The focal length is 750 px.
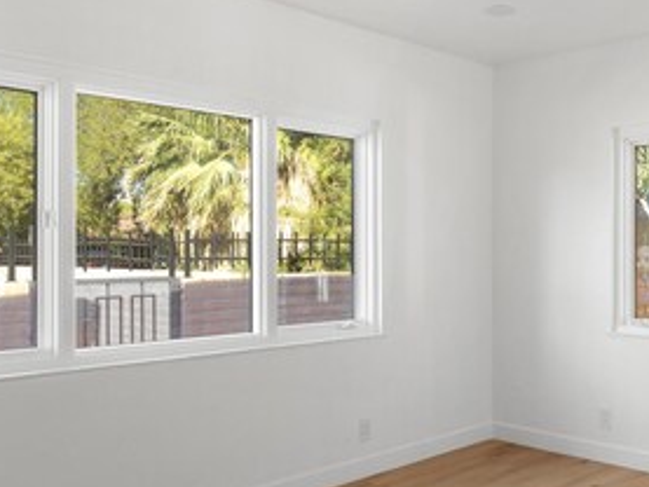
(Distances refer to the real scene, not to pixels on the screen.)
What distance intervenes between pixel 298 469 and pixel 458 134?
8.03ft

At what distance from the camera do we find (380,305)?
187 inches

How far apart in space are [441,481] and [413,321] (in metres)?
1.03

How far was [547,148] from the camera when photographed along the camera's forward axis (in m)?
5.03

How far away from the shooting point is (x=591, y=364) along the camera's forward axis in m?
4.71

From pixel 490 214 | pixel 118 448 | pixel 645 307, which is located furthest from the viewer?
pixel 490 214

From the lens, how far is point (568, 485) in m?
4.21

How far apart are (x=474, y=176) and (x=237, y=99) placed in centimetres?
190

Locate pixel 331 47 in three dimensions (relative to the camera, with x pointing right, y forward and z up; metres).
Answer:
(0.07, 4.56, 1.16)

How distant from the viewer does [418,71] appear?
4.98 meters

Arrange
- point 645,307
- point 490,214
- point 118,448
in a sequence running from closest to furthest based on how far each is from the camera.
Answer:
1. point 118,448
2. point 645,307
3. point 490,214

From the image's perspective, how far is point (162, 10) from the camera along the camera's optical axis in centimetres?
391

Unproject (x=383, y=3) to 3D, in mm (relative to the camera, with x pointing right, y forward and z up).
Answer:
(338, 4168, 1321)

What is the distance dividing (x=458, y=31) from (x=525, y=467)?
2.78 metres

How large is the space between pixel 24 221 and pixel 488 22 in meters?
2.64

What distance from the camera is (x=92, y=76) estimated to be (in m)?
3.73

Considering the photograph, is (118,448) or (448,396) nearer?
(118,448)

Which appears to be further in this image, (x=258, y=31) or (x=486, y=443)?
(x=486, y=443)

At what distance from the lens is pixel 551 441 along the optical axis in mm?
4952

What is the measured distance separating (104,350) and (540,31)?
9.87 feet

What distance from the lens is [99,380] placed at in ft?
12.2

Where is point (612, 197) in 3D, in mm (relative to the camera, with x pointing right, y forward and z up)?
(1864, 4615, 299)

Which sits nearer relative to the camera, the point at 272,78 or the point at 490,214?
the point at 272,78
